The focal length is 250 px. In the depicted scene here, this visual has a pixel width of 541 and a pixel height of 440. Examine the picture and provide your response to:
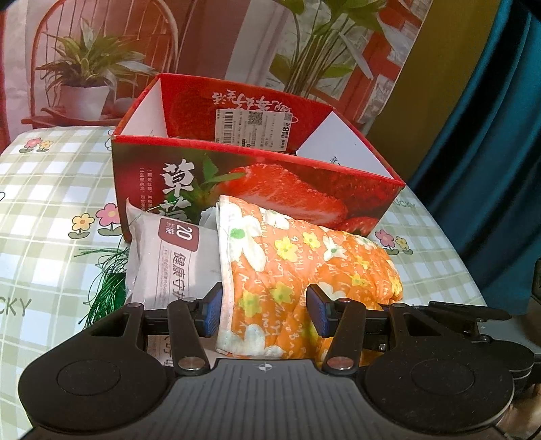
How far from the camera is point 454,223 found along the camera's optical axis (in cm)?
50.4

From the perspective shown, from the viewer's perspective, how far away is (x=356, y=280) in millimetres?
193

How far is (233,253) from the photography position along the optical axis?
161 mm

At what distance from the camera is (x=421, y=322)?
0.259 ft

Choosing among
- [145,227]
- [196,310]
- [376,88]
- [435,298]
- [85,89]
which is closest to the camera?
[196,310]

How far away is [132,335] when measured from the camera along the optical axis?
69 millimetres

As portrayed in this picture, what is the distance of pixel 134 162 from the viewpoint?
18.0 centimetres

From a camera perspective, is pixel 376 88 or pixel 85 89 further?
pixel 376 88

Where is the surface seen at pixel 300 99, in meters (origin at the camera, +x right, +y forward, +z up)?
(0.059, 0.377, 0.214)

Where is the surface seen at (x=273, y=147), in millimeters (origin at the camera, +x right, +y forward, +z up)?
(14, 432, 144)

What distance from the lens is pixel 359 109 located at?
54.3 cm

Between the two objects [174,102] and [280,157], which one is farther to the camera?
[174,102]

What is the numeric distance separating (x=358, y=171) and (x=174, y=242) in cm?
17.9

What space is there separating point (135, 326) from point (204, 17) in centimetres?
52.3

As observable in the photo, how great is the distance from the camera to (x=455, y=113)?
1.761 ft

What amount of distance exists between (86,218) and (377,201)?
0.341m

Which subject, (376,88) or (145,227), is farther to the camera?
(376,88)

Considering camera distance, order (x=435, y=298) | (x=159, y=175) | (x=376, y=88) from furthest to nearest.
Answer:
(x=376, y=88), (x=435, y=298), (x=159, y=175)

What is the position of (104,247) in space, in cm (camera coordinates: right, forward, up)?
(-17.3, 23.3, -2.1)

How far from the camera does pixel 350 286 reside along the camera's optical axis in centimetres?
18.5

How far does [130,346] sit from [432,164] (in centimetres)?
85.4

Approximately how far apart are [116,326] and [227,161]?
152mm

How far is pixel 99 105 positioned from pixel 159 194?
0.424 m
